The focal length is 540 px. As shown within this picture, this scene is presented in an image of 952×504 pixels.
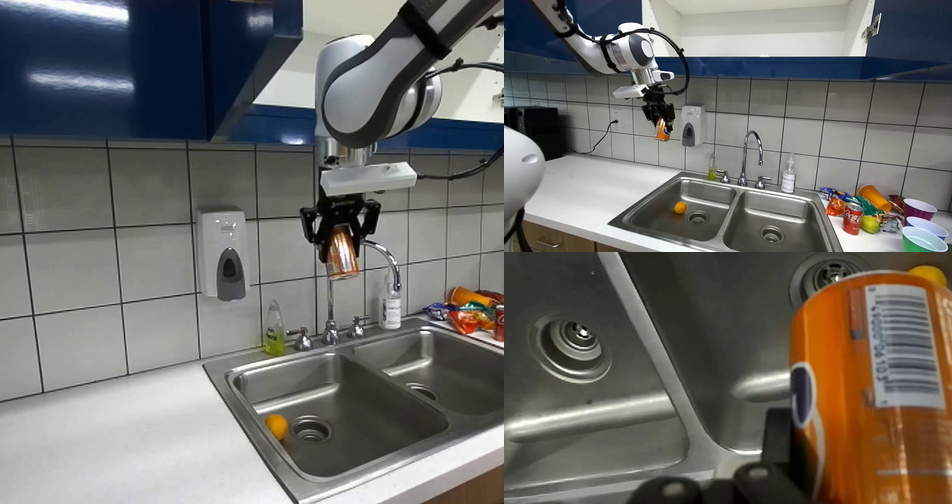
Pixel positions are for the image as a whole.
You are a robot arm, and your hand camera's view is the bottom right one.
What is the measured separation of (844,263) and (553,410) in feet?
1.606

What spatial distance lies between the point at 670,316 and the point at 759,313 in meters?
0.131

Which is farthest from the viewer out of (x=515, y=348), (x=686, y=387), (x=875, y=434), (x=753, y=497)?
(x=515, y=348)

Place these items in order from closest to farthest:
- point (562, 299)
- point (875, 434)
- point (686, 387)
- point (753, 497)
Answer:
point (753, 497), point (875, 434), point (686, 387), point (562, 299)

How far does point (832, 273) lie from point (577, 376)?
40.6cm

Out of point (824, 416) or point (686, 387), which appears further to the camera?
point (686, 387)

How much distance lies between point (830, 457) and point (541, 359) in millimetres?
741

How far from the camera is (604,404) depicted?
823mm

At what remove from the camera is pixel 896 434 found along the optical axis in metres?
0.129

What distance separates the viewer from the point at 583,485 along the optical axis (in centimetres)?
77.1

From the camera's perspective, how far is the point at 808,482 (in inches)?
5.53

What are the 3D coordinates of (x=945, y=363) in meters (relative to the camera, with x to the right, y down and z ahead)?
(0.058, -0.004, 0.139)

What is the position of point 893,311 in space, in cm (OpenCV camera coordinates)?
(4.6, -1.9, 14.6)

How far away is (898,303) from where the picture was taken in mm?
147

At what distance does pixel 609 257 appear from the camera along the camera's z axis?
54.2cm

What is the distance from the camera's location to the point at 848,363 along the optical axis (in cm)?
14.2

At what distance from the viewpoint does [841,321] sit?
0.491 ft

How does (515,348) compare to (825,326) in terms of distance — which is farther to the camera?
(515,348)

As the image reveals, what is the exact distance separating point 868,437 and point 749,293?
56.6 cm

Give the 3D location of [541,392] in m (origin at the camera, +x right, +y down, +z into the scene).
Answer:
(-0.277, 0.021, 0.842)

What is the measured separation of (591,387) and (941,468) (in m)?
0.742

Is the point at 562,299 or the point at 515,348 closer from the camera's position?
the point at 562,299

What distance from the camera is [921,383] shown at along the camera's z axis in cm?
13.4
